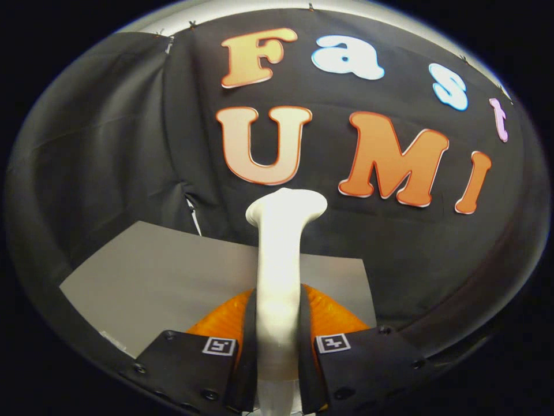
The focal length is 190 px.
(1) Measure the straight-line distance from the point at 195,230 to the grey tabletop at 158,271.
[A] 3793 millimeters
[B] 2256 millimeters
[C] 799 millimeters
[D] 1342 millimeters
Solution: C
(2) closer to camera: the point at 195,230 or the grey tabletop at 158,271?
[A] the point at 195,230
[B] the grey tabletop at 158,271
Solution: B
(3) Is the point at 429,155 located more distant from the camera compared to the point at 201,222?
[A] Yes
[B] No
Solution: B
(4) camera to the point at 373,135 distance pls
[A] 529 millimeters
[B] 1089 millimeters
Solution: A
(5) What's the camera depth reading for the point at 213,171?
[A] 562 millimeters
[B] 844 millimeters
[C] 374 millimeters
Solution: B
